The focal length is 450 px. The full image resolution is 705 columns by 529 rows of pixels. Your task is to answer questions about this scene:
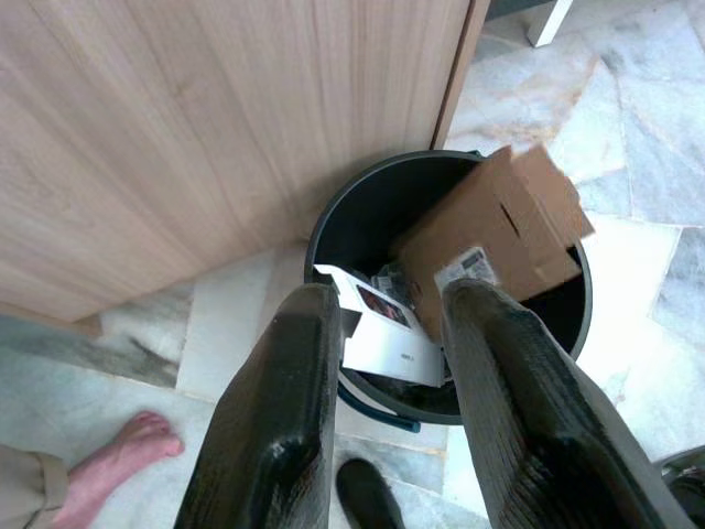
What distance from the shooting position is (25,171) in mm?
367

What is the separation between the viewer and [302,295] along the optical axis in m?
0.088

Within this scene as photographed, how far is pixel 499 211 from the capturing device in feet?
1.645

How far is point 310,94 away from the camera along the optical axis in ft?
1.363

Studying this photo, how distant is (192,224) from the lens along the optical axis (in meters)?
0.542

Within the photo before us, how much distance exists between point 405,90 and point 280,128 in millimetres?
136

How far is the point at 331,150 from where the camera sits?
51.5cm

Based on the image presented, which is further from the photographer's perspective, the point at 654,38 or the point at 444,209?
the point at 654,38

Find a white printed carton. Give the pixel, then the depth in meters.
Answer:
(380,335), 0.494 meters

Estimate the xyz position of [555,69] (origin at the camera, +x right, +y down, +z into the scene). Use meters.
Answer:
(0.410, -0.397, 0.922)

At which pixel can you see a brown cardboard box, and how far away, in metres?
(496, 236), 0.517 metres

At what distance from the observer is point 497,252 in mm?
524

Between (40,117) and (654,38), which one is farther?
(654,38)

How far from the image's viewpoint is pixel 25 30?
265 mm

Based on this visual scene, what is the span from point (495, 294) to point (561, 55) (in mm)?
1037

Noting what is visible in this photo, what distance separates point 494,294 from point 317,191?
20.56 inches

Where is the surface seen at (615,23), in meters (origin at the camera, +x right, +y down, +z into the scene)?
(0.555, -0.512, 0.961)

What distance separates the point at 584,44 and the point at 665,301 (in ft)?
1.830

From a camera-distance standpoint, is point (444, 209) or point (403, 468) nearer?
point (444, 209)
